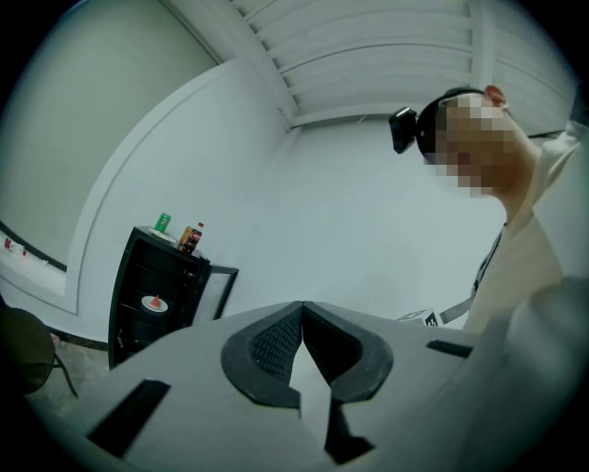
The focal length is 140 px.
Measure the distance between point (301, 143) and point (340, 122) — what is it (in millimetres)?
551

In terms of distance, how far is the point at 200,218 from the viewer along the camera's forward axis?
950 millimetres

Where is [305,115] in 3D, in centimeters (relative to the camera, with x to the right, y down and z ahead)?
(12.1, -141.6, 135.1)

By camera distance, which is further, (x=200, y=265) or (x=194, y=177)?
(x=194, y=177)

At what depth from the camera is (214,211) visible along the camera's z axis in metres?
1.03

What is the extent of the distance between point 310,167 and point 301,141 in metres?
0.55

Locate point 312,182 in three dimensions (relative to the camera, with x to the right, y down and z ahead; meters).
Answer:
(0.138, -0.420, 1.062)

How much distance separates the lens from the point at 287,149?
1.41m

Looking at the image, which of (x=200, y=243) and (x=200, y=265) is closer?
(x=200, y=265)

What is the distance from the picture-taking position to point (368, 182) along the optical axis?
0.86m

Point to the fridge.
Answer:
[138,288]

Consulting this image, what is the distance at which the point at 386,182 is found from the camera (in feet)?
2.65

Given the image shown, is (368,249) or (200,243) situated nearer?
(368,249)

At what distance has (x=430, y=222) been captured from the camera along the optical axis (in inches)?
23.44

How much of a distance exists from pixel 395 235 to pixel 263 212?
0.95 metres

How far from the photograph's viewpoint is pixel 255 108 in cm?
108.7

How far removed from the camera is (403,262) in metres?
0.59

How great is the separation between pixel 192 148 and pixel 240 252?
858 millimetres
